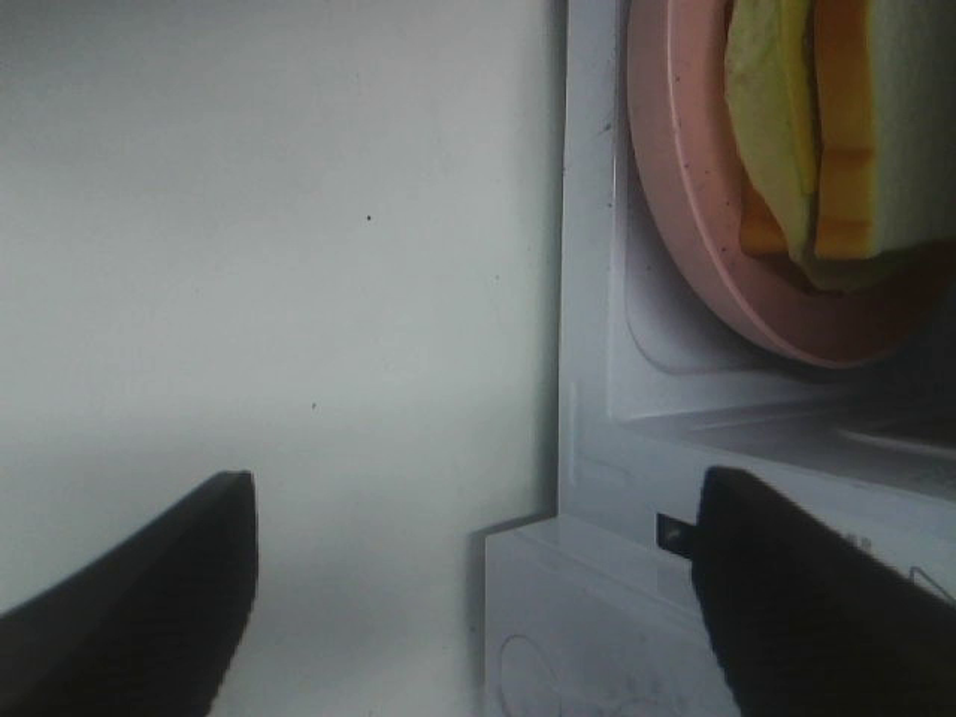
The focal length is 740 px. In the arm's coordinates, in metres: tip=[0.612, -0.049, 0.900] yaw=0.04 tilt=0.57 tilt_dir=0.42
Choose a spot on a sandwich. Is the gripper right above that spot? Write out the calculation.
Sandwich: at (814, 135)
Going straight down, the gripper lands at: (230, 360)
Offset right in the picture ≈ 0.203 m
Offset up in the picture ≈ 0.079 m
Picture right, in the arm's axes = (cos(yaw), sin(yaw)) = (cos(0.04), sin(0.04)) = (0.999, 0.040)
Picture up, in the arm's axes = (-sin(yaw), cos(yaw)) = (-0.040, 0.999)
Move = offset right × picture right + offset up × picture up = 0.203 × (0.999, 0.040) + 0.079 × (-0.040, 0.999) = (0.200, 0.087) m
Target = tip + move = (0.612, -0.049) + (0.200, 0.087) = (0.812, 0.038) m
Length of the move = √(0.200² + 0.087²) = 0.218 m
Lined up (within 0.02 m)? 0.218 ≥ 0.02, so no
